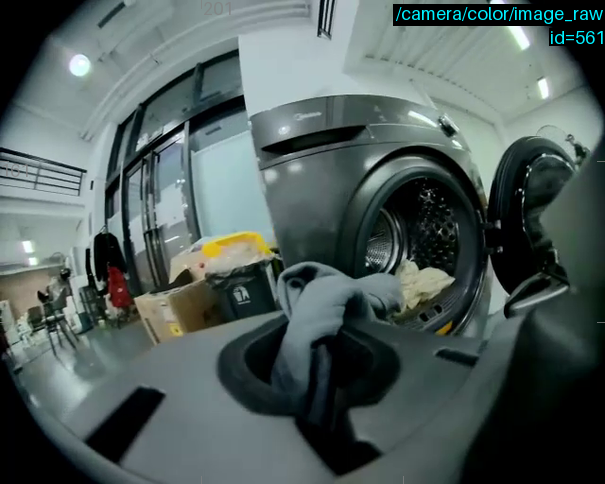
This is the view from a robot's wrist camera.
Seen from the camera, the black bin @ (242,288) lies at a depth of 2.4 feet.
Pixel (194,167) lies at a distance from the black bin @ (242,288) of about 5.7 feet.
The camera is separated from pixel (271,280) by 2.8 feet.
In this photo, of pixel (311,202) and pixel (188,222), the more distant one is pixel (188,222).
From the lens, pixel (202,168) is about 4.7 feet away.
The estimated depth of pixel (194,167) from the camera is 4.7 feet.
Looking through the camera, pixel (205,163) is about 4.7 feet away.
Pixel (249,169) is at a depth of 4.7 feet.
